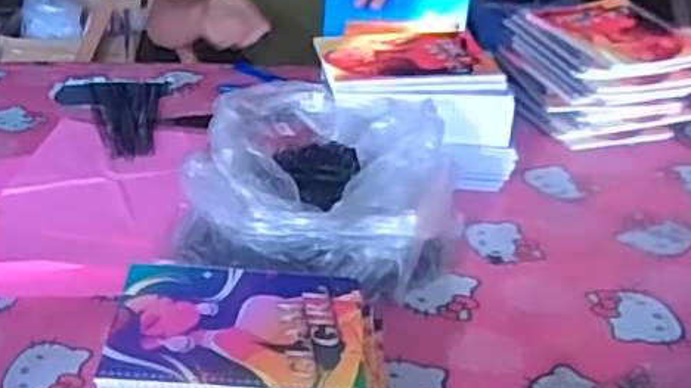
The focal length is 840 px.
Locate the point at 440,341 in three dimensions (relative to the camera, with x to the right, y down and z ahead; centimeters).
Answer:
(8.5, 13.9, 82.4)

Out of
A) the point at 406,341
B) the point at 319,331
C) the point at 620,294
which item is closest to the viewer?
the point at 319,331

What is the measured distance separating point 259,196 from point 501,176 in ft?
1.146

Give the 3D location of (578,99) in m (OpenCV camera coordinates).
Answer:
(0.295, -0.124, 1.187)

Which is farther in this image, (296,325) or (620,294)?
(620,294)

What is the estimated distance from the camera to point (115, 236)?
91.8 centimetres

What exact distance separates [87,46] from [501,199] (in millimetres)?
1791

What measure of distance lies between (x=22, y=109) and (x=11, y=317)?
50.3cm

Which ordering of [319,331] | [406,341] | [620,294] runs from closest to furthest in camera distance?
[319,331] → [406,341] → [620,294]

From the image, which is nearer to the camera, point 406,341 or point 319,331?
point 319,331

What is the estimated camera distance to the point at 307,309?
27.31 inches

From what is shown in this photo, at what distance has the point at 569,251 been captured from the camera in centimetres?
98.3

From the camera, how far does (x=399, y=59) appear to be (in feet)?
3.471

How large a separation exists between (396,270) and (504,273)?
141 mm

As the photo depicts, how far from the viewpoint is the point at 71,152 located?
1.081 m

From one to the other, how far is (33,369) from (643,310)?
591 mm

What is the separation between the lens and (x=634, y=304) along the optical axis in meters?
0.901

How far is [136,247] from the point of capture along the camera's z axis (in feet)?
2.954

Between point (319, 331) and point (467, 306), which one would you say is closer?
point (319, 331)

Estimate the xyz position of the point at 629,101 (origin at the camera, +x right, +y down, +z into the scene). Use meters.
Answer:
(0.355, -0.120, 1.178)

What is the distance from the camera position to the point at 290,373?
0.623 m

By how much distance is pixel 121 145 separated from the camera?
110.4 cm

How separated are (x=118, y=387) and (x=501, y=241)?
509 mm
